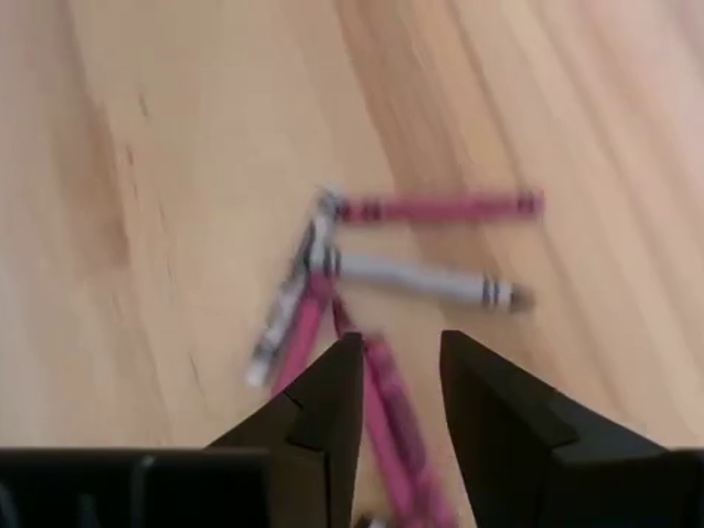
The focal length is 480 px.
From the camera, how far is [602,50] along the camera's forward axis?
0.206m

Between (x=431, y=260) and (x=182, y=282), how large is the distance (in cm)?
9.8

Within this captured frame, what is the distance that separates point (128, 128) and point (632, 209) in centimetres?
21.2

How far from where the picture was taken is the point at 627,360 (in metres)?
0.179

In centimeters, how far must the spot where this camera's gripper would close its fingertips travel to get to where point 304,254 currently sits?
8.4

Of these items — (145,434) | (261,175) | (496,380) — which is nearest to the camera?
(496,380)

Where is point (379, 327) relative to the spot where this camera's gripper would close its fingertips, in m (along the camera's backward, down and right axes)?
(-0.074, 0.005, -0.003)

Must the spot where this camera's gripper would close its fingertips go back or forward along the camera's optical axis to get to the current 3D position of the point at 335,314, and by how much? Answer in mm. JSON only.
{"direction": "forward", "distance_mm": 74}

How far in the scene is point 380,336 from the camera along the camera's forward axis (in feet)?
0.591

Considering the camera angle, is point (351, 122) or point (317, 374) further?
point (351, 122)

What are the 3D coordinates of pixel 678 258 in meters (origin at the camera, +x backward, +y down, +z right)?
(-0.187, -0.002, 0.131)

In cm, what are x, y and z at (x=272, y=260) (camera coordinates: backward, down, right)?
(-18.9, -0.1, -3.2)

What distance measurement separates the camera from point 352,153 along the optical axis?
7.80 inches

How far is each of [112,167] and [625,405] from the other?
22.4cm

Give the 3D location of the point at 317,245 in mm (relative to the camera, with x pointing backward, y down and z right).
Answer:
(-185, -7, -13)

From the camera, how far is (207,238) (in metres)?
0.192

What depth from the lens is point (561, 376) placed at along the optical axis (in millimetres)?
178

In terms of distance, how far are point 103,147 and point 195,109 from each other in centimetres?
4.1

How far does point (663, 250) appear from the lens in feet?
0.615

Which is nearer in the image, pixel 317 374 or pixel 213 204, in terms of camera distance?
pixel 317 374

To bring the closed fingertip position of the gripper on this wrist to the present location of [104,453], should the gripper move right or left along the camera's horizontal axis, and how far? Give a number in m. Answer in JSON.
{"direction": "left", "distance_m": 0.031}

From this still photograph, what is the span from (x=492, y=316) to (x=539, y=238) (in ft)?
0.122

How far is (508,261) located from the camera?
188mm

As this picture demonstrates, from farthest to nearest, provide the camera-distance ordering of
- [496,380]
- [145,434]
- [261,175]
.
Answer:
1. [261,175]
2. [145,434]
3. [496,380]

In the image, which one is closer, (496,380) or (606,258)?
(496,380)

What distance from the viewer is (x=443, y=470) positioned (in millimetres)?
171

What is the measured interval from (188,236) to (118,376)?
0.059 meters
